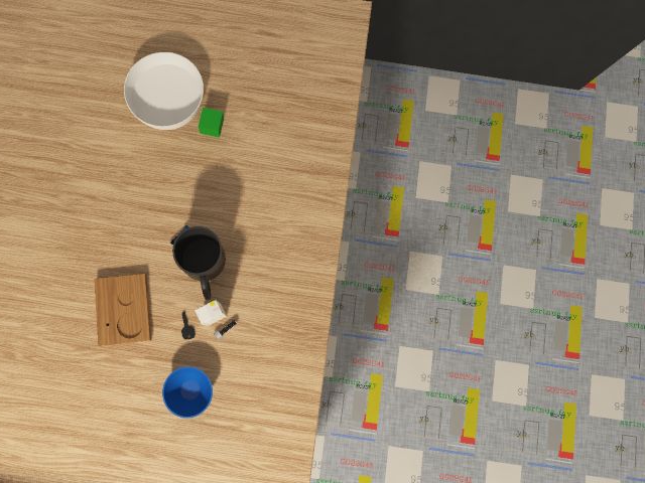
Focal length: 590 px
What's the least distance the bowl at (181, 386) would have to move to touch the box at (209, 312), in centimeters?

around 7cm

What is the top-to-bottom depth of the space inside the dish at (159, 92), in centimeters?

around 3cm

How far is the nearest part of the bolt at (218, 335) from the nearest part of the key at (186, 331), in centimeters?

around 3cm

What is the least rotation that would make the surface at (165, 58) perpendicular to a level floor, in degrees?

around 12°

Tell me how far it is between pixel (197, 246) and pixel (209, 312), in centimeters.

around 17cm

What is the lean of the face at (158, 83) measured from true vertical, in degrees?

around 90°

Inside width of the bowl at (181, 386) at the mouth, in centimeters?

around 8cm

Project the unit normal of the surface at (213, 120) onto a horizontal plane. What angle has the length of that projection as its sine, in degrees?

around 0°

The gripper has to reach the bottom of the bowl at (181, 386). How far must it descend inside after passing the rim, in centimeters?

around 4cm

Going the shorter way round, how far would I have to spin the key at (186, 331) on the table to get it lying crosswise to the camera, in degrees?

around 76°

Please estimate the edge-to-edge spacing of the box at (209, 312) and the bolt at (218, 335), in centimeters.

around 1cm

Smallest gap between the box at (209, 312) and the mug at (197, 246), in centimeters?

around 1cm

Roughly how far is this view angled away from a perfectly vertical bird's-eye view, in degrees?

around 11°

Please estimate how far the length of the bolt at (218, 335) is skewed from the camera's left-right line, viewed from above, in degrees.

around 39°

